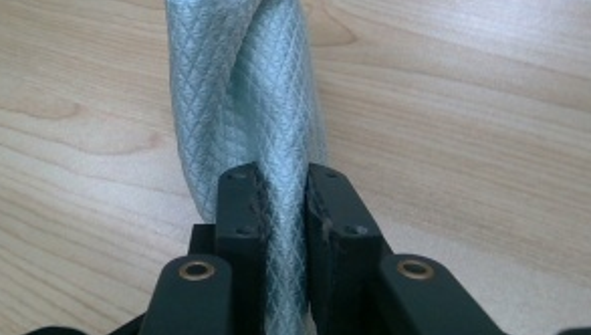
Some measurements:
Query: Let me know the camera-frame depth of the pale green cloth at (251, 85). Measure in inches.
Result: It's roughly 3.8 inches from the lens.
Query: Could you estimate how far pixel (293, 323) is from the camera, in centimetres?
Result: Estimated at 8.7 centimetres.
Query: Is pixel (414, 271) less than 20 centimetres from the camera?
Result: Yes
